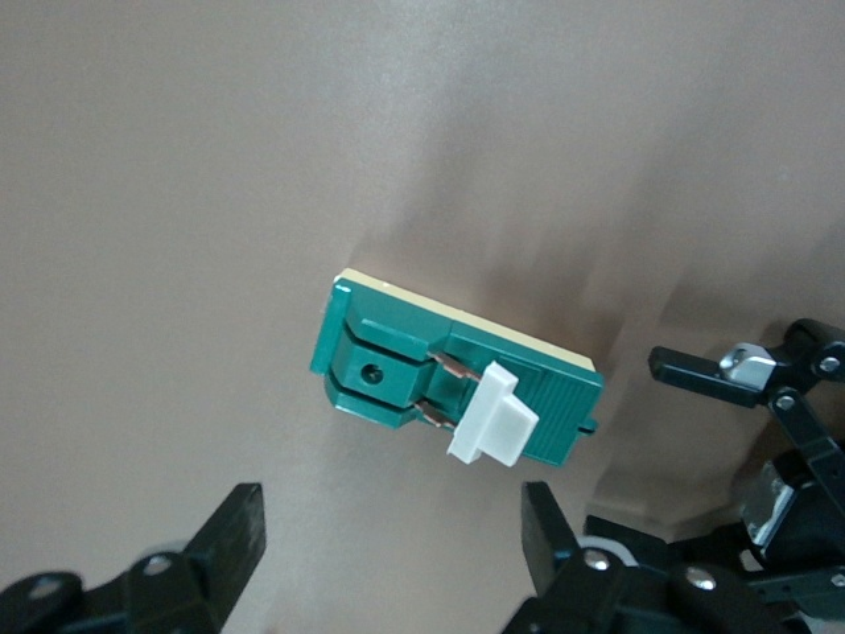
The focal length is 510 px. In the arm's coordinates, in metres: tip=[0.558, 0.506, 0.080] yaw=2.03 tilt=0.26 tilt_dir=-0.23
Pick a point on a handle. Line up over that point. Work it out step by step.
Handle: pixel (493, 418)
Going straight down, the gripper lands at: (419, 423)
Error right in the image ≈ 0.030 m
Error up in the image ≈ 0.016 m
Image right, in the arm's axes = (cos(yaw), sin(yaw)) = (cos(2.03), sin(2.03)) = (-0.443, 0.896)
Image up, in the arm's axes = (-sin(yaw), cos(yaw)) = (-0.896, -0.443)
Move = error right · image right + error up · image up = 0.030 · (-0.443, 0.896) + 0.016 · (-0.896, -0.443) = (-0.028, 0.020) m
Goal = tip + move = (0.558, 0.506) + (-0.028, 0.020) = (0.530, 0.526) m
Distance to move = √((-0.028)² + 0.020²) = 0.034 m
Already lined up (within 0.02 m)? 0.034 ≥ 0.02, so no
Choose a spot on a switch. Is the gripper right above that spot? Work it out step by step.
Switch: pixel (442, 385)
Going straight down, the gripper lands at: (419, 423)
Error right in the image ≈ 0.010 m
Error up in the image ≈ 0.017 m
Image right, in the arm's axes = (cos(yaw), sin(yaw)) = (cos(2.03), sin(2.03)) = (-0.443, 0.896)
Image up, in the arm's axes = (-sin(yaw), cos(yaw)) = (-0.896, -0.443)
Move = error right · image right + error up · image up = 0.010 · (-0.443, 0.896) + 0.017 · (-0.896, -0.443) = (-0.020, 0.001) m
Goal = tip + move = (0.558, 0.506) + (-0.020, 0.001) = (0.538, 0.507) m
Distance to move = √((-0.020)² + 0.001²) = 0.02002 m
Lined up (within 0.02 m)? 0.02002 ≥ 0.02, so no
